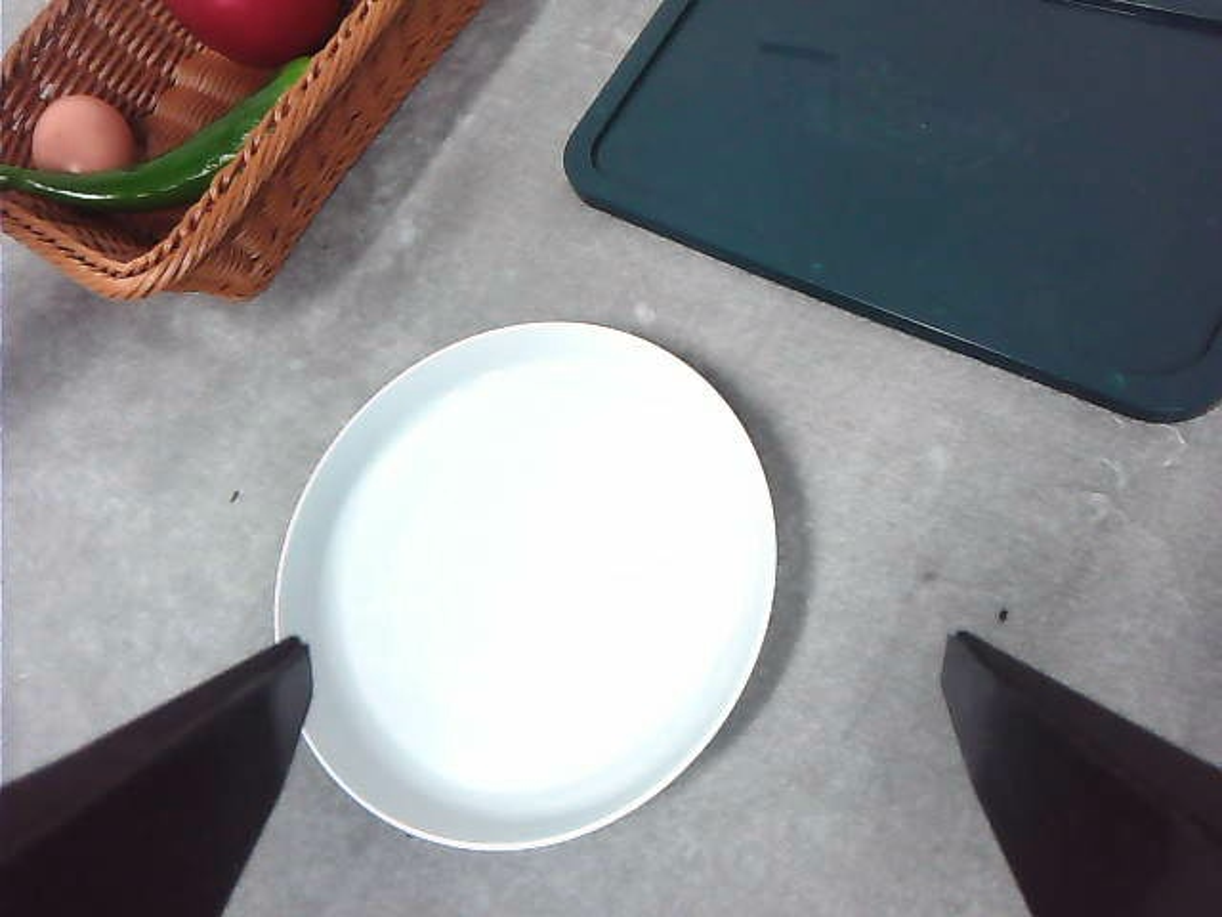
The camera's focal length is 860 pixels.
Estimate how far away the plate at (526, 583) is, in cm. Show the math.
True size ~ 18.4 cm
Opposite edges: (463, 341), (594, 830)
Size in the image = sqrt((594 - 463)**2 + (830 - 341)**2) = 506 px
Depth = focal length * true size / size in the image = 860 * 18.4 / 506 = 31.3 cm
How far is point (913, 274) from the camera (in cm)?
31.3
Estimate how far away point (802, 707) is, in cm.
27.5
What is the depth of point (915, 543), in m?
0.284
